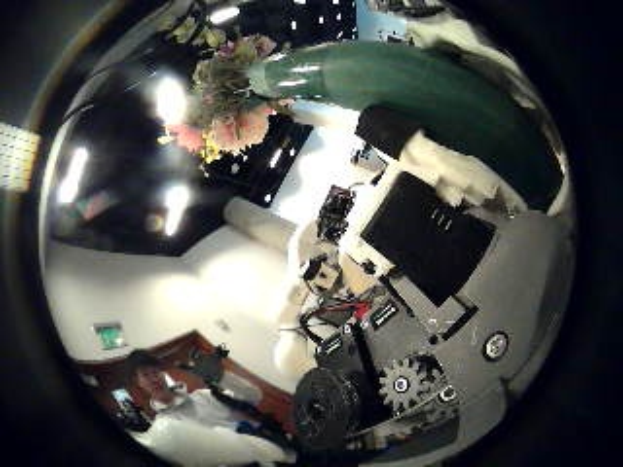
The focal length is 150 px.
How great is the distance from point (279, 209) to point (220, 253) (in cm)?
235.3

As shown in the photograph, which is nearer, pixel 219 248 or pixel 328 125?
pixel 219 248

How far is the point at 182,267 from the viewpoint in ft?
6.254

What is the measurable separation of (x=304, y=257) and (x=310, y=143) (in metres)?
5.449

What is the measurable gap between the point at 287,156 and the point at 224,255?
12.469 feet

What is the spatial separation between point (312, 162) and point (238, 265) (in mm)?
3894

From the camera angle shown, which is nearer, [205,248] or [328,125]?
[205,248]

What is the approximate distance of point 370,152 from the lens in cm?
374.4

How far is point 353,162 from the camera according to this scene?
4.198 metres

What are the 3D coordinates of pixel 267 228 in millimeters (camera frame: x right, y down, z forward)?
(-723, -28, 2696)

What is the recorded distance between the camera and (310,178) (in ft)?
14.825

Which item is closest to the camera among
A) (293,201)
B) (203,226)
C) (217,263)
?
(217,263)

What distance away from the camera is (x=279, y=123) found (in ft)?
13.139

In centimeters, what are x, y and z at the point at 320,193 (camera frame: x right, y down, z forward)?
(42.0, -110.7, 436.1)

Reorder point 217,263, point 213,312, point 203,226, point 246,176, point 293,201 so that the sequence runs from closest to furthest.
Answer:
1. point 213,312
2. point 217,263
3. point 203,226
4. point 246,176
5. point 293,201

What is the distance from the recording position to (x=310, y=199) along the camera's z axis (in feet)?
14.349

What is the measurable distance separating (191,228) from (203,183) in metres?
0.932

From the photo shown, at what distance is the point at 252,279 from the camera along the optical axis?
7.353 feet

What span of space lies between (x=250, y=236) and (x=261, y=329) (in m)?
2.165

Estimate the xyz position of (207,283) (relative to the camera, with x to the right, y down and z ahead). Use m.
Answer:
(-1.483, 0.794, 1.866)

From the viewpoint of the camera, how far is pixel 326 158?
4.581 metres

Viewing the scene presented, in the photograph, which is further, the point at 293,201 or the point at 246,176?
the point at 293,201

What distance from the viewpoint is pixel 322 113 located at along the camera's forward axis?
338.9cm
